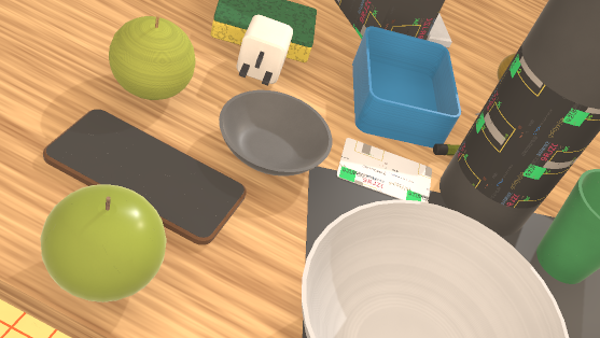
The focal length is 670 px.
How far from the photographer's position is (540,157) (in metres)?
0.51

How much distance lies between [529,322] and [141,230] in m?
0.28

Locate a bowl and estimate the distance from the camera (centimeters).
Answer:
[434, 329], 49.1 centimeters

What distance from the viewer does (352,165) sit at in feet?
1.95

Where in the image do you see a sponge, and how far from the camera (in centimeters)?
[251,3], 68.1 centimeters

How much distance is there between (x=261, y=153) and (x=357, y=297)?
0.16 metres

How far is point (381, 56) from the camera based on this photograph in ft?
2.32

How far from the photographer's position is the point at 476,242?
1.630 ft

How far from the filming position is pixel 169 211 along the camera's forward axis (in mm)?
500

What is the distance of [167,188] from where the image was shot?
0.51 metres

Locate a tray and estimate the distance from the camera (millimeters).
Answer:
(405, 83), 699 millimeters

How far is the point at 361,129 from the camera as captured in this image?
0.63 metres

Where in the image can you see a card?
(385,171)

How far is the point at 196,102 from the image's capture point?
60.0cm

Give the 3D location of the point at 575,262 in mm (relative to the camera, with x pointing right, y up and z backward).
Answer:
(231, -78, -540)

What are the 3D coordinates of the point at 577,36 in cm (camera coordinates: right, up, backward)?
(18.9, 9.0, -44.8)
